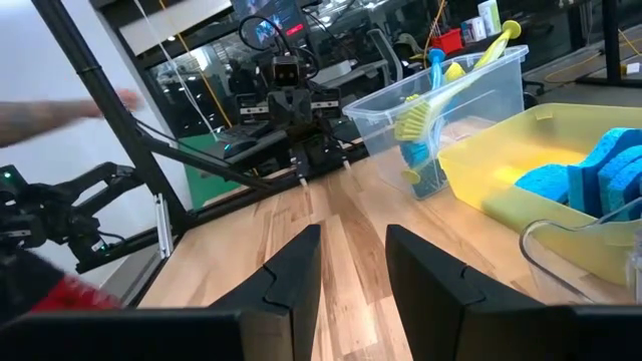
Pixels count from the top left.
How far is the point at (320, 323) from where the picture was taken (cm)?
approximately 33.8 cm
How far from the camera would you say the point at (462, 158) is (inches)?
approximately 18.3 in
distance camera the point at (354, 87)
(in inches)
approximately 46.4 in
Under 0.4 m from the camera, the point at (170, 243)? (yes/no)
no
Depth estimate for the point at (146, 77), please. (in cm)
approximately 351.5 cm
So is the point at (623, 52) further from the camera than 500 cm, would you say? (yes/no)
no
